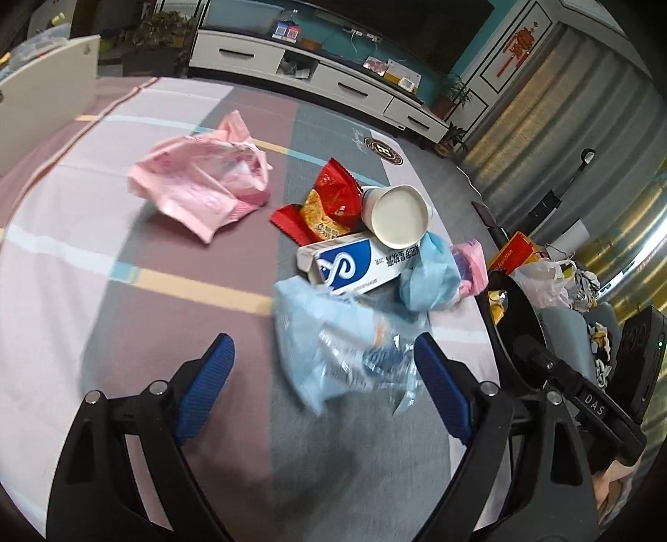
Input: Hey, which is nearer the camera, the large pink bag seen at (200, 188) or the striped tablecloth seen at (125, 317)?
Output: striped tablecloth
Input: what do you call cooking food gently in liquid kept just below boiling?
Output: simmering
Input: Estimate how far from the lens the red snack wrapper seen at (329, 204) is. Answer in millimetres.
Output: 237
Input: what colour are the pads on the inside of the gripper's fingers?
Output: dark blue
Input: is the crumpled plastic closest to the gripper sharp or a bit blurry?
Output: it looks a bit blurry, as if it was moving.
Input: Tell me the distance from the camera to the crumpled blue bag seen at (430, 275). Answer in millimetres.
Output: 182
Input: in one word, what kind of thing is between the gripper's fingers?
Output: wrapper
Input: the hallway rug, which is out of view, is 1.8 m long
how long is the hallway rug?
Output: 1.8 m
